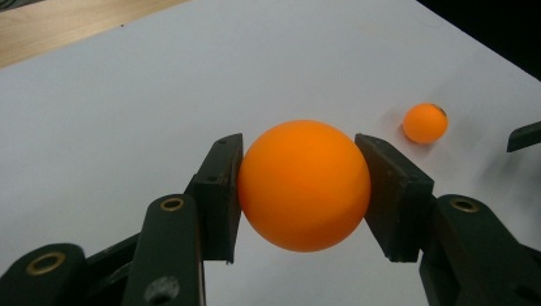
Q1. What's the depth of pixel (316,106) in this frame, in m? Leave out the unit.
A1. 0.296

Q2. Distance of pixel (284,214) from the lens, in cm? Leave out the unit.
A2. 8.2

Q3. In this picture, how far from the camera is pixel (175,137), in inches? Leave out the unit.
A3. 9.7

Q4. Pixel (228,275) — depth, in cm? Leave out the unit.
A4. 20.1

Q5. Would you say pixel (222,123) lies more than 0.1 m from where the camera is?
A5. Yes.

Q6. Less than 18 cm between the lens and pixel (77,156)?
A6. No.

